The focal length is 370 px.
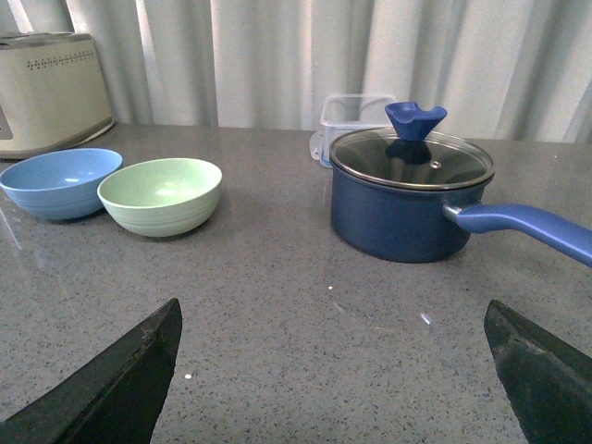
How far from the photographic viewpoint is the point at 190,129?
78.2 centimetres

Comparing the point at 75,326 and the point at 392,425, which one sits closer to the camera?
the point at 392,425

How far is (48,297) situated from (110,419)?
1.074ft

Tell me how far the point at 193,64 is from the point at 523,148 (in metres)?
0.67

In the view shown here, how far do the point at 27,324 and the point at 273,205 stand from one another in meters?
0.29

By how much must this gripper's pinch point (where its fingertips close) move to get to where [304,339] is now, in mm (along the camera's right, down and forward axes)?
(-1, 66, 191)

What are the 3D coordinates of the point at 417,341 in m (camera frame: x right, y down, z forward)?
(0.095, 0.091, 0.289)

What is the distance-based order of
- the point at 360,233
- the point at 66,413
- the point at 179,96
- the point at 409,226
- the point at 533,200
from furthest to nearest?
1. the point at 179,96
2. the point at 533,200
3. the point at 360,233
4. the point at 409,226
5. the point at 66,413

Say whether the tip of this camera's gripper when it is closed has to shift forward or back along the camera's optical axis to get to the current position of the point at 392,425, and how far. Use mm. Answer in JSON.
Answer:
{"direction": "forward", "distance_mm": 130}

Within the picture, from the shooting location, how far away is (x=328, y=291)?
0.34m

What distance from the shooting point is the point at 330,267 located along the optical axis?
1.217 feet

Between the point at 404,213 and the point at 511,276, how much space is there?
0.13 metres

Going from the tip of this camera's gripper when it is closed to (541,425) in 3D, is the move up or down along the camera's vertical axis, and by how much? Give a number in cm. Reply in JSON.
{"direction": "down", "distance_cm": 2.2}

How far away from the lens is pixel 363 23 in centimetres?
68.0

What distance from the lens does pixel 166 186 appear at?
476mm

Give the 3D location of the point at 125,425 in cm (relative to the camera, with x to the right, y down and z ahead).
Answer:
(-3.4, 4.0, 7.3)

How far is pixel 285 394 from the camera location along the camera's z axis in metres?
0.25

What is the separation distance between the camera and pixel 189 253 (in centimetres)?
39.1

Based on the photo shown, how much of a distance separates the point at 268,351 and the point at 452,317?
0.16 meters

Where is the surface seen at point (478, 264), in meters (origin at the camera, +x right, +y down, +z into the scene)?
(0.187, 0.039, 0.376)

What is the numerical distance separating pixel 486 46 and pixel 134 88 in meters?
0.71

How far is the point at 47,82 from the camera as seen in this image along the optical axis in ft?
2.01

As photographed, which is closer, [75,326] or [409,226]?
[75,326]

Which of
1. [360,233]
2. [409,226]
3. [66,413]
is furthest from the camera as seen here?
[360,233]

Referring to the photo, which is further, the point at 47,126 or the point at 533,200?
the point at 47,126

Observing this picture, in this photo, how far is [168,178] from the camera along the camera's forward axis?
1.560 ft

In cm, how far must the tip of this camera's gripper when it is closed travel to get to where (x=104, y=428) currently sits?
5.7
